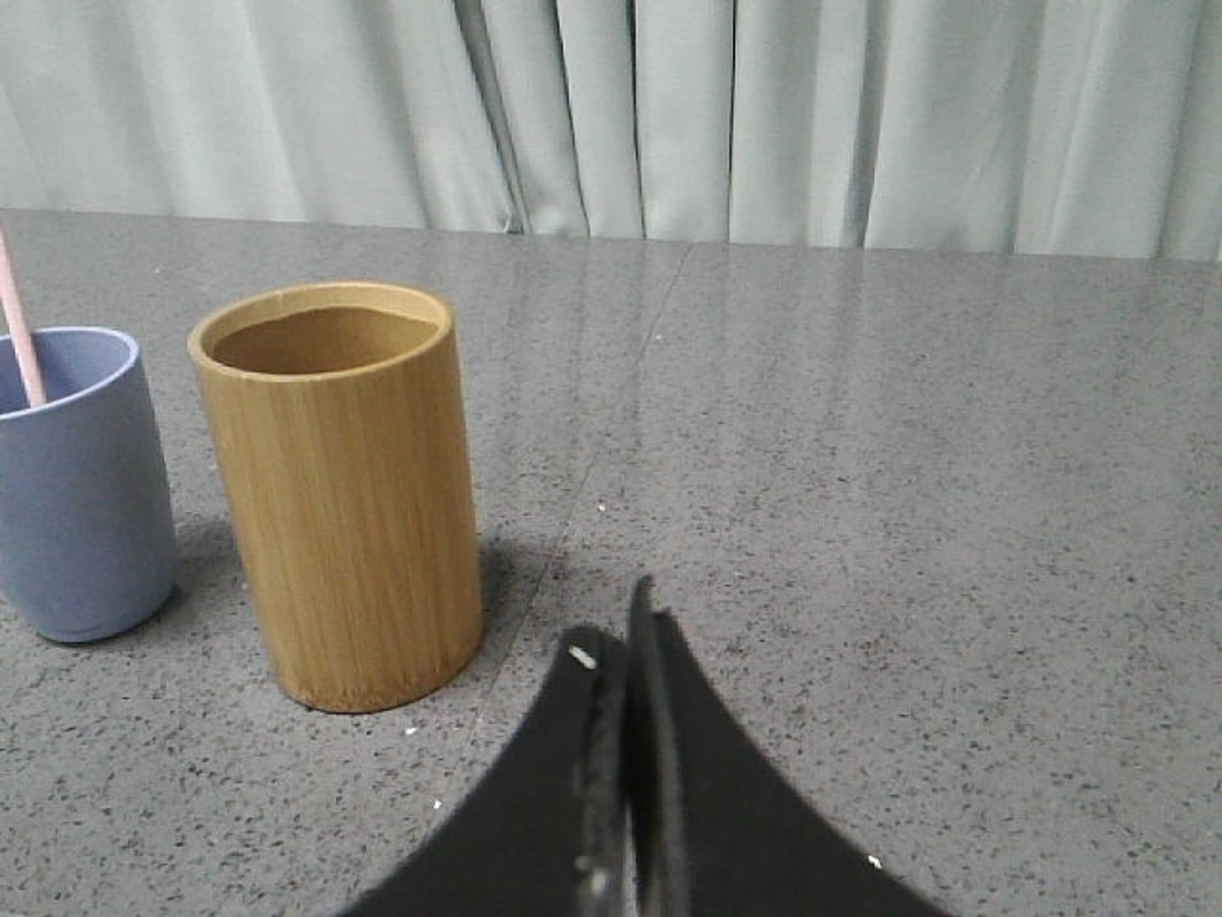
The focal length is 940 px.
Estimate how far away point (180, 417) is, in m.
0.532
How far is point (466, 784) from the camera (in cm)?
30.3
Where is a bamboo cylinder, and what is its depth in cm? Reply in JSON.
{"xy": [354, 497], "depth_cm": 28.9}
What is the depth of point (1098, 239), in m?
0.716
